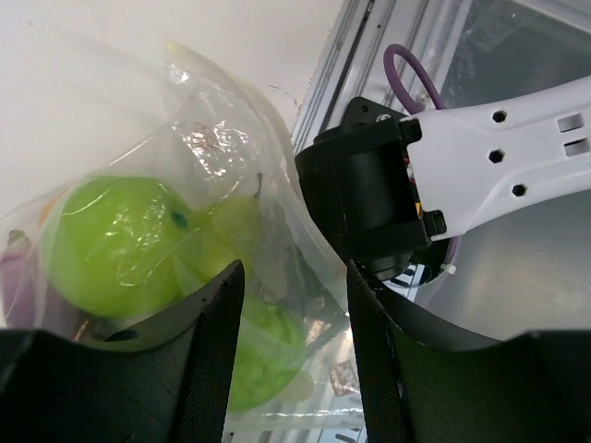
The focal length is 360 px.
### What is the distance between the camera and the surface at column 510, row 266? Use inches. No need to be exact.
About 13 inches

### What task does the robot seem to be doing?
It seems to be gripping or handling a clear plastic bag with its fingers.

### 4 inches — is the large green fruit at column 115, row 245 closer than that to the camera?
No

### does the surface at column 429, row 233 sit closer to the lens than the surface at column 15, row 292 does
Yes

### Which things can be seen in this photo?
There are round green items in a clear plastic bag, black gripper fingers, a white and black robot arm part, a purple cable and a pale surface.

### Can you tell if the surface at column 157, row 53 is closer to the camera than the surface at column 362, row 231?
No

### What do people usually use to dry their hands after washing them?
A towel

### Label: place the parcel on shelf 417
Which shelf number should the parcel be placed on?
The parcel should go on shelf 417.

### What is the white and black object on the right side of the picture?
It looks like part of a robot arm, with a white link and a black joint.

